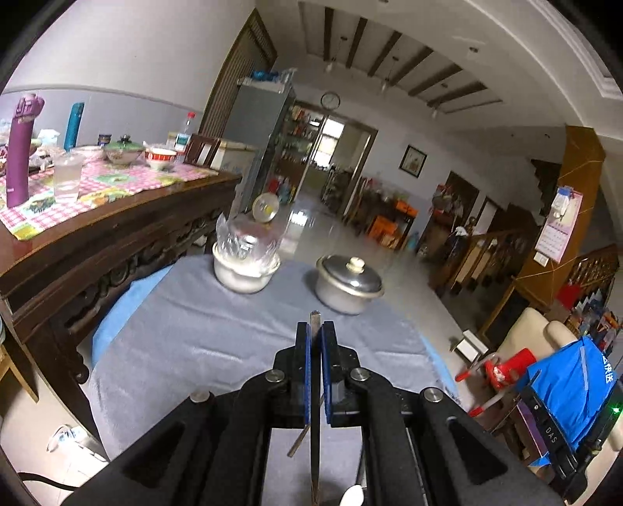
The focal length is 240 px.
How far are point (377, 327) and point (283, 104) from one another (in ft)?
9.238

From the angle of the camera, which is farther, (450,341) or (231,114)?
(231,114)

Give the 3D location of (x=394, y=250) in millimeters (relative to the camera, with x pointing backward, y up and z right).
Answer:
(-4331, 326, 1579)

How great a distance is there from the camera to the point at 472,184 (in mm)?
4317

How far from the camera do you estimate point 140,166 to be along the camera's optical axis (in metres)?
0.602

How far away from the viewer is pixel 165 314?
424mm

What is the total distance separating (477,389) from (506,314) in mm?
830

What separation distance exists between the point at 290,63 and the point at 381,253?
3.774 metres

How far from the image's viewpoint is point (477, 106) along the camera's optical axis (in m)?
2.208

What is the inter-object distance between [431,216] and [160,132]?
16.599ft

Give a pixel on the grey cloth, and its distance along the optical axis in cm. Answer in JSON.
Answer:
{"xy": [203, 343], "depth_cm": 41.2}

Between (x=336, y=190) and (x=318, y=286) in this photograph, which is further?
(x=336, y=190)

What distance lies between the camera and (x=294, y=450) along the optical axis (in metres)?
0.288

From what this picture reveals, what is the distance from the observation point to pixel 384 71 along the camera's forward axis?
2614 millimetres

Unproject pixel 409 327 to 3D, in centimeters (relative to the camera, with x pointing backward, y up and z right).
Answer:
(-74.8, -20.5, 33.4)

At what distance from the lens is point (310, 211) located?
446.8cm

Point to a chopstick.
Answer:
(314, 389)

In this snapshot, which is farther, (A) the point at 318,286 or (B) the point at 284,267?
(B) the point at 284,267

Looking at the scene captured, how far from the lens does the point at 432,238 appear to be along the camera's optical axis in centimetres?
466.0
